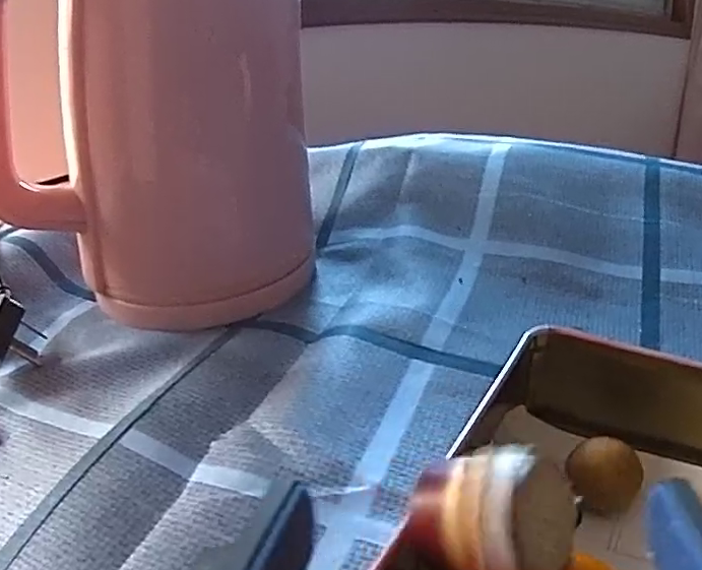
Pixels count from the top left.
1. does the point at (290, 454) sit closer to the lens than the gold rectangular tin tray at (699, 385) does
no
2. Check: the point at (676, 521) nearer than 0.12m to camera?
yes
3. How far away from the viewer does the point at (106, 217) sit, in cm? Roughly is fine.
30cm.
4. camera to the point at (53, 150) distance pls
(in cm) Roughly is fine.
That's 88cm.
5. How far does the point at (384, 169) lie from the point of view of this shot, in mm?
Maybe 417mm.
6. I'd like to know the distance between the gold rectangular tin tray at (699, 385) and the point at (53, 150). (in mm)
Around 936mm, point to point.
